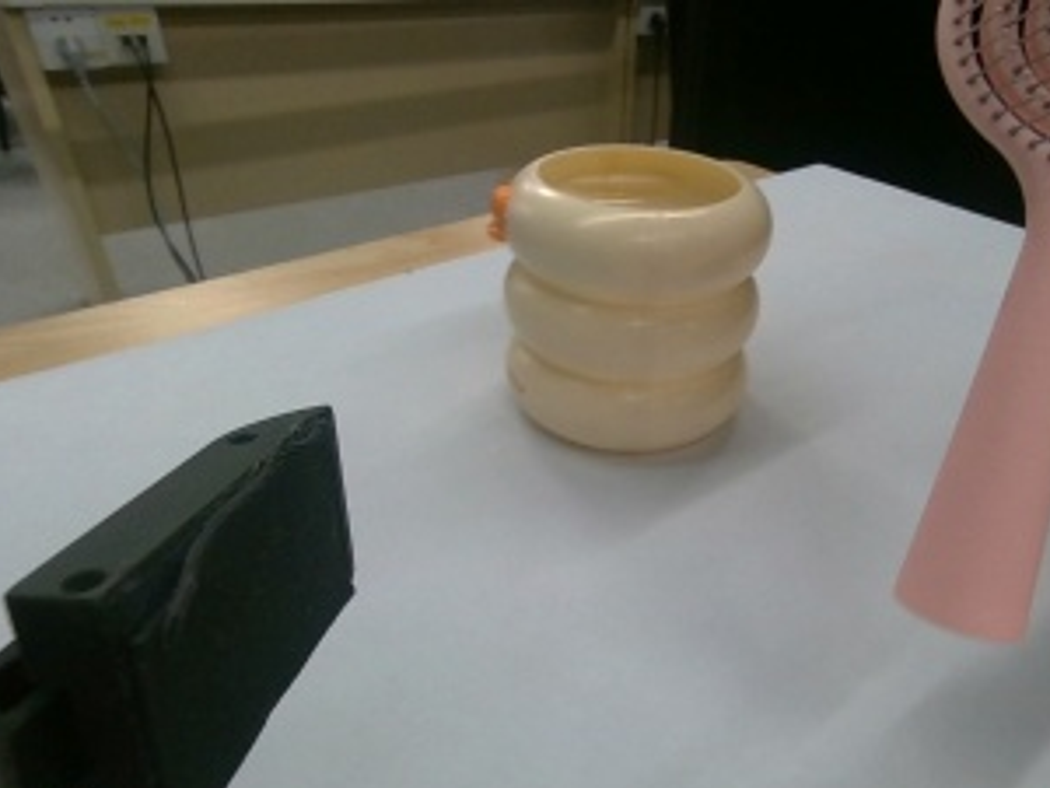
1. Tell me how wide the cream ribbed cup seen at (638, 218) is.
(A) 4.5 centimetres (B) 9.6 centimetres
B
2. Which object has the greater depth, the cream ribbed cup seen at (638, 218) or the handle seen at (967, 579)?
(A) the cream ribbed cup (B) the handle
A
